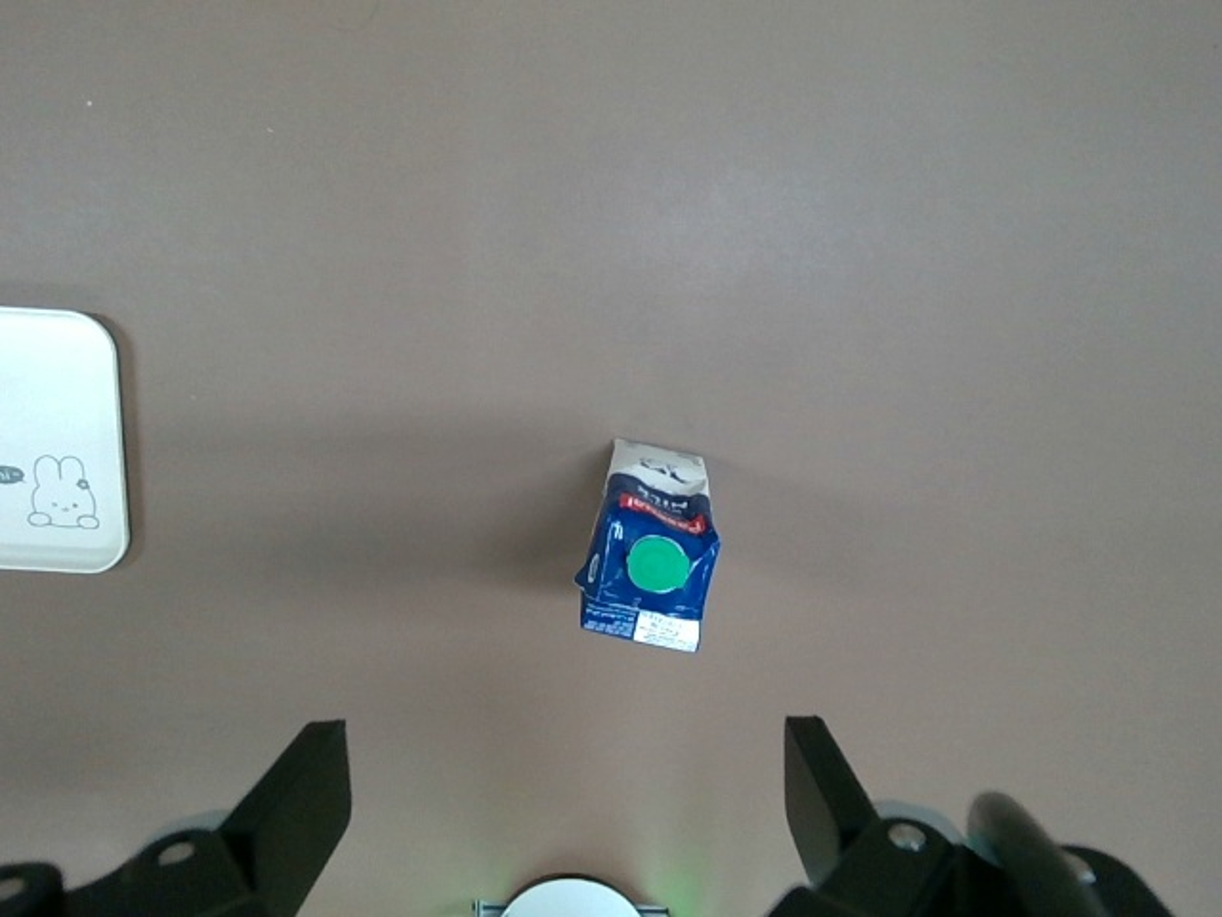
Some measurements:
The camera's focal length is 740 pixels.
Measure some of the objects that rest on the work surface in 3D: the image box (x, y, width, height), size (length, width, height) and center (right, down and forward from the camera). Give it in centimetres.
- blue milk carton: [575, 439, 145, 212], [8.9, 7.5, 20.8], [2.4, 4.5, 52.1] cm

